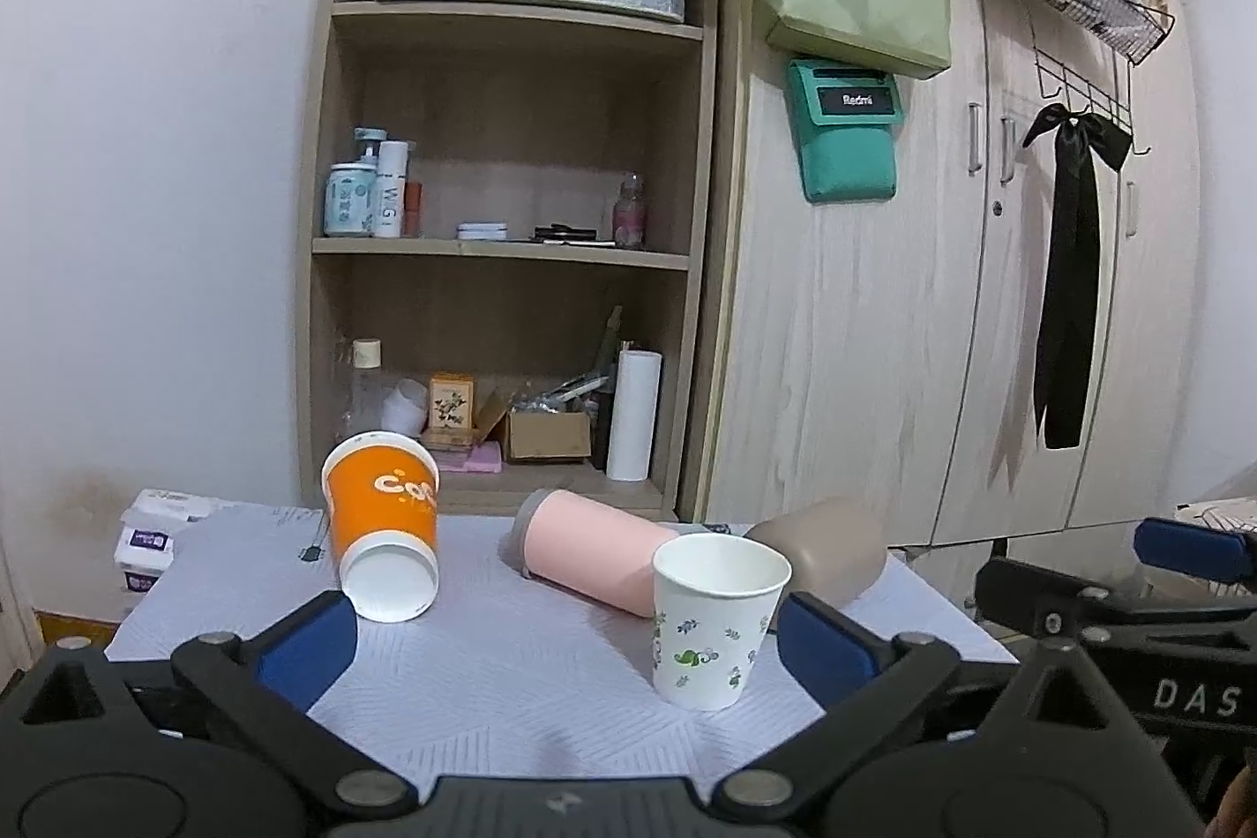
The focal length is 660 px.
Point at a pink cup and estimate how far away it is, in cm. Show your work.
Position in the image: (587, 546)
Endpoints: (575, 591), (607, 505)
Span in the image = sqrt((607 - 575)^2 + (591 - 505)^2) = 92 px
Physical span ≈ 5.9 cm
Depth = focal length * physical span / span in the image = 660 * 5.9 / 92 = 42.3 cm
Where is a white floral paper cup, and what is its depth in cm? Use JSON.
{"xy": [710, 641], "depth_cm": 30.3}
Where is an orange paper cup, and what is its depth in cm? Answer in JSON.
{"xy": [377, 478], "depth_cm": 41.6}
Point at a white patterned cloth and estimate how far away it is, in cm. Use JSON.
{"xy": [514, 677], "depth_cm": 33.8}
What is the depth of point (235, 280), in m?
1.010
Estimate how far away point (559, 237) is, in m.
0.874
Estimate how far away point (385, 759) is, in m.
0.266
